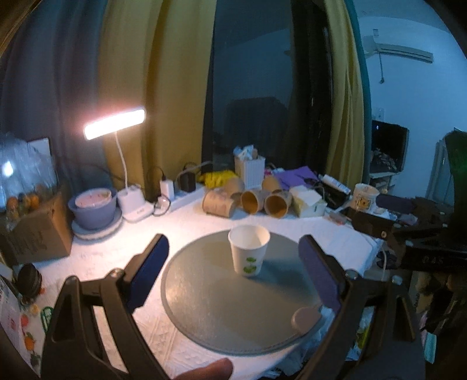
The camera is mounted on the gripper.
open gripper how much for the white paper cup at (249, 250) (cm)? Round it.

6

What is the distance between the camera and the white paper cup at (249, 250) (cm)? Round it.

27

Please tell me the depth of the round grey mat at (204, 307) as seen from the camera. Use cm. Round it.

24

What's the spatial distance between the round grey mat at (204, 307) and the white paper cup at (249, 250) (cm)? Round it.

12

